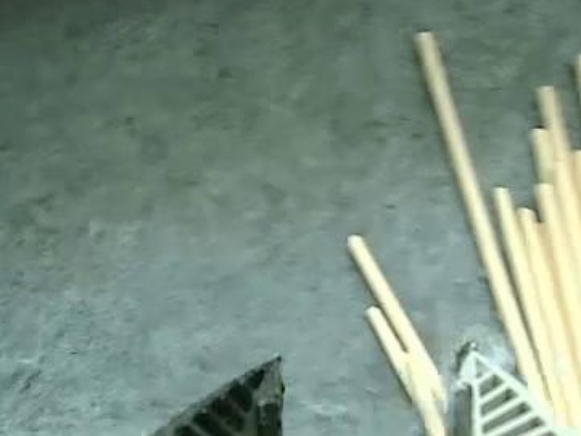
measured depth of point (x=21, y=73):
13.4 inches.
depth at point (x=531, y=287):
10.0 inches.
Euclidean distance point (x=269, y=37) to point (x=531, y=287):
5.8 inches.
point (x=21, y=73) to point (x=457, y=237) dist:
8.2 inches.
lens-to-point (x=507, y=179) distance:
10.6 inches.
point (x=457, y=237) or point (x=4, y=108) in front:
Point (x=457, y=237).
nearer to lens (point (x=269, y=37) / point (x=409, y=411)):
Point (x=409, y=411).
